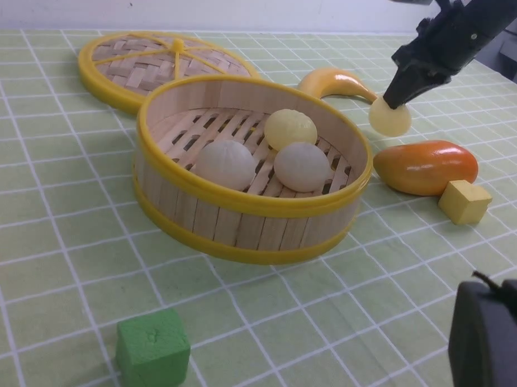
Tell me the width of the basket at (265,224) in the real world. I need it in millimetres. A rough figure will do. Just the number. 195
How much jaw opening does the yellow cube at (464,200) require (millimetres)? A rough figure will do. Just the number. 49
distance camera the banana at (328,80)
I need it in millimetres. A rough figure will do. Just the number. 695
